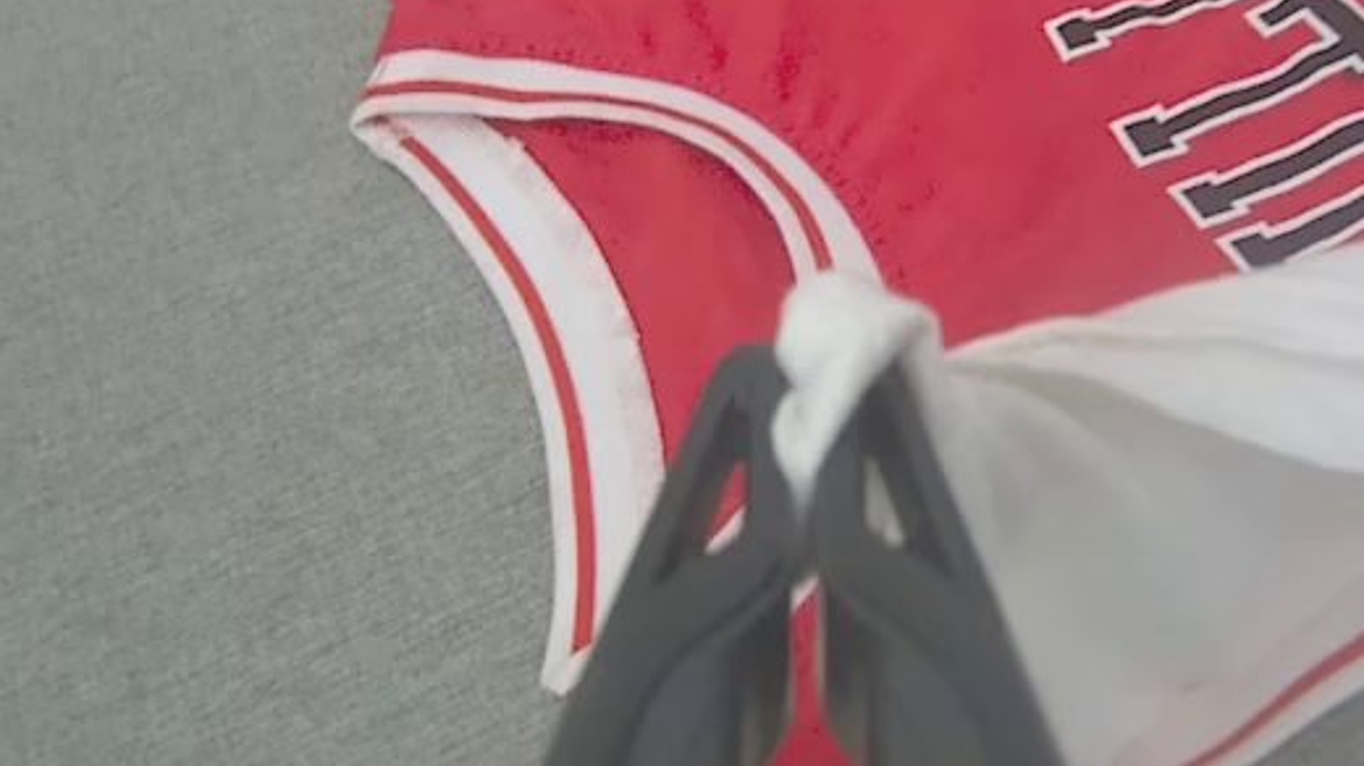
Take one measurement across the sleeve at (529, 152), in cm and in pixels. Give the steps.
Real size ≈ 10.0 cm
Edges: (369, 147), (807, 162)
Size in pixels = √((807 - 369)² + (162 - 147)²) = 438 px
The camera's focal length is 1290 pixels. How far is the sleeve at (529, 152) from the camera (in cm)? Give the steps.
Depth = focal length × real size / size in pixels = 1290 × 10.0 / 438 = 29.5 cm
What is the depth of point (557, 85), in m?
0.290
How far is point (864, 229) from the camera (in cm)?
26.1
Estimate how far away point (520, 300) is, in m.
0.263
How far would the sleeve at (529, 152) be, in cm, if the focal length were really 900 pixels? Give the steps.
Depth = focal length × real size / size in pixels = 900 × 10.0 / 438 = 20.5 cm
